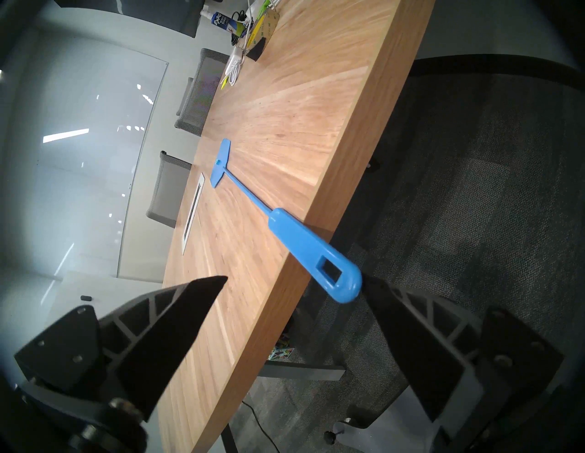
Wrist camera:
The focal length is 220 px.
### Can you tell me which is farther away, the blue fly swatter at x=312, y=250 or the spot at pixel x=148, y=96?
spot at pixel x=148, y=96

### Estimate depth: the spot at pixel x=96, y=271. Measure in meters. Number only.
2.572

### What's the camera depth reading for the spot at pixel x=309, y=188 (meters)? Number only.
0.167

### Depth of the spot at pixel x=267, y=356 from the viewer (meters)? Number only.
0.220

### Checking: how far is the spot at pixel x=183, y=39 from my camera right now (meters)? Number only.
2.163

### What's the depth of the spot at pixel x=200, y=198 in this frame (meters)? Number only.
0.599

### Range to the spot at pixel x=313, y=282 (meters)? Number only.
1.237

